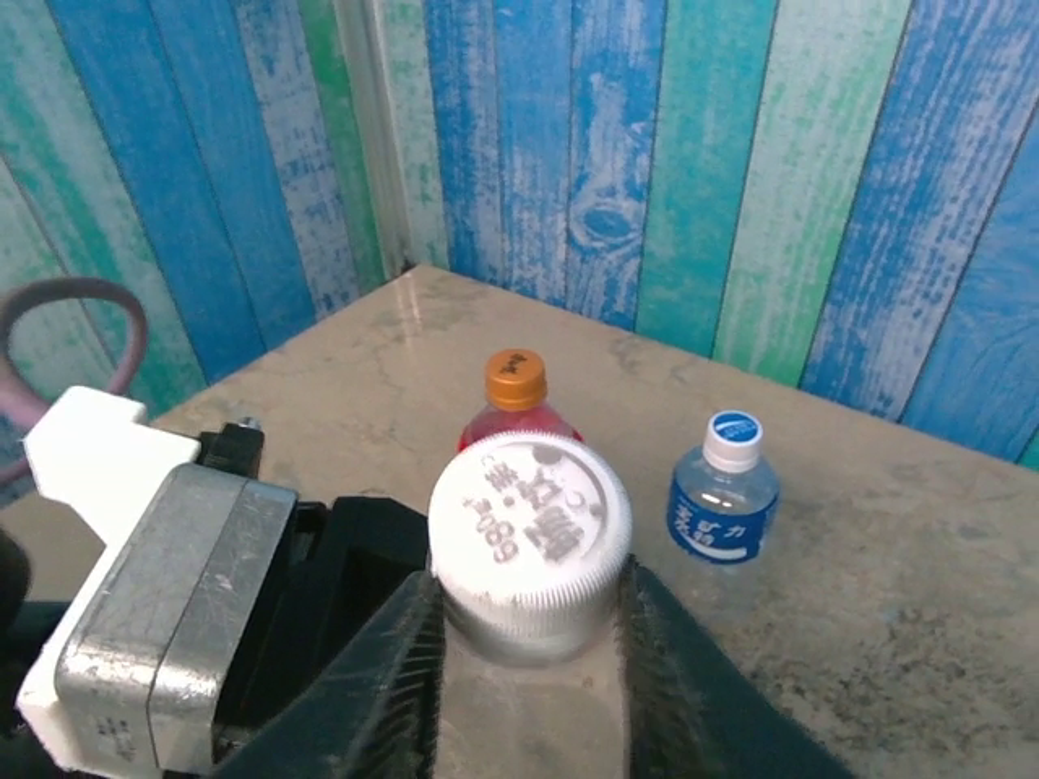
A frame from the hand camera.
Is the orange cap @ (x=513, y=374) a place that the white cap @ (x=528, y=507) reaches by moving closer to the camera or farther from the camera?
farther
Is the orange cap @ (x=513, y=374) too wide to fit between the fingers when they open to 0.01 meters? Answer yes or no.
yes
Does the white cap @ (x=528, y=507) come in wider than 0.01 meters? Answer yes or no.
yes
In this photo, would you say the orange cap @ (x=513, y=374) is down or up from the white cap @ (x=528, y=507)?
up
